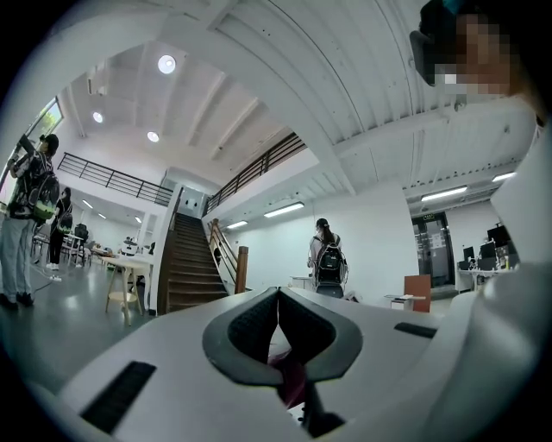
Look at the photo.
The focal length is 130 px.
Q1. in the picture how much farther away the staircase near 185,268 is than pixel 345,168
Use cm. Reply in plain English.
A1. 47cm, approximately.

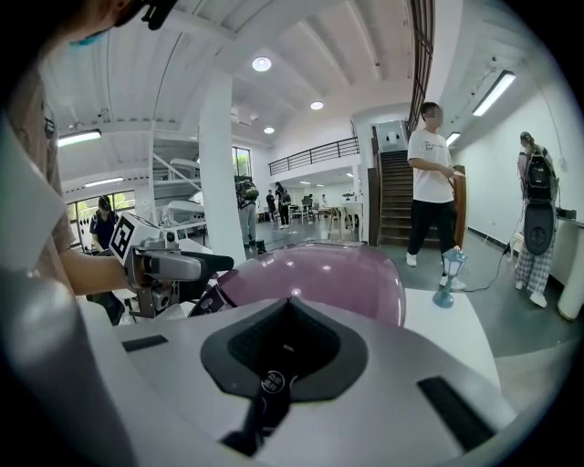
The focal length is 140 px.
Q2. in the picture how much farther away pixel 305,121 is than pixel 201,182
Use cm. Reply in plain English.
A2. 507cm, approximately.

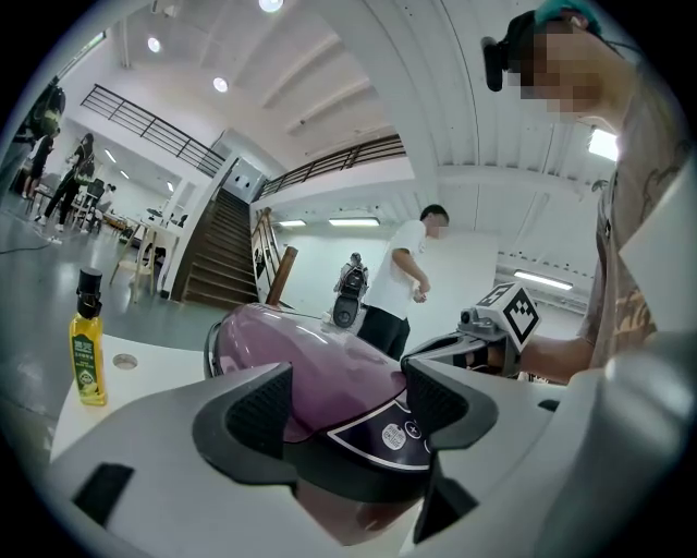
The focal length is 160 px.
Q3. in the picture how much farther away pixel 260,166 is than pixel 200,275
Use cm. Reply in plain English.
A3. 376cm, approximately.

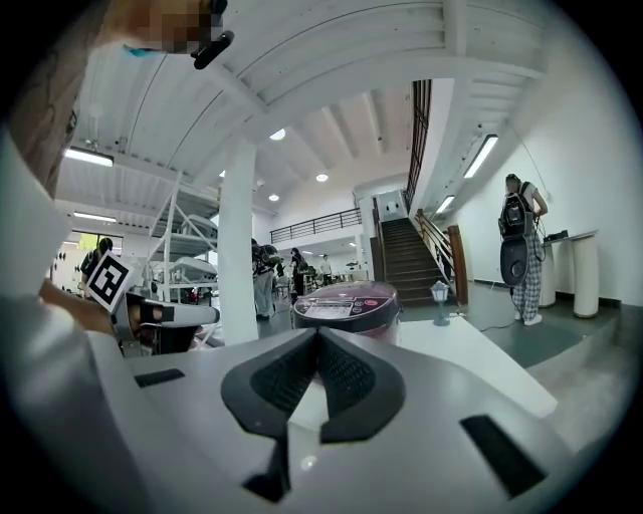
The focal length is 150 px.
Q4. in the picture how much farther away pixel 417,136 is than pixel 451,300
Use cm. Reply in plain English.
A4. 50cm, approximately.

